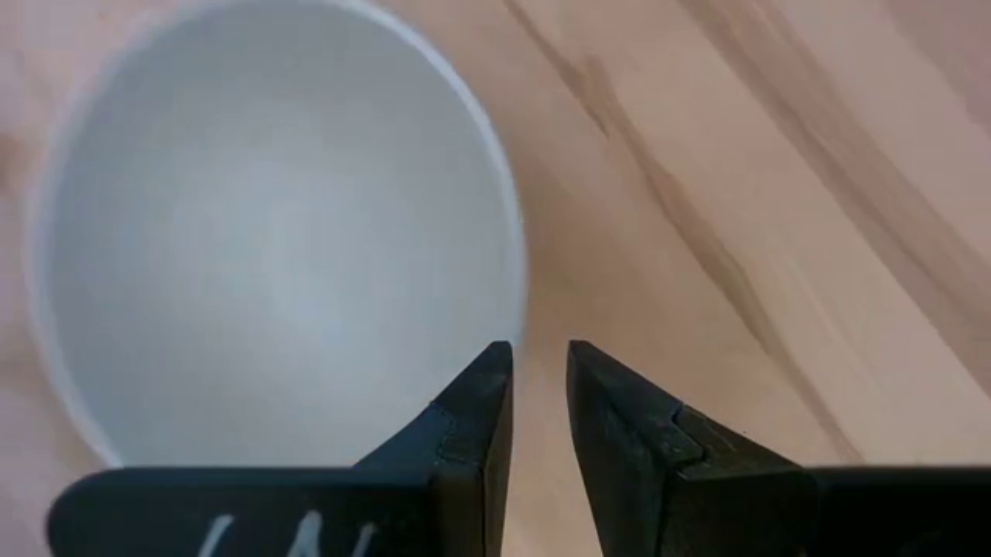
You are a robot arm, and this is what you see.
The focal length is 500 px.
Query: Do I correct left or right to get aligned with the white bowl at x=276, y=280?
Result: left
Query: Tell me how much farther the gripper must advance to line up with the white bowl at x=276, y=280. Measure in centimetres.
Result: 8.0
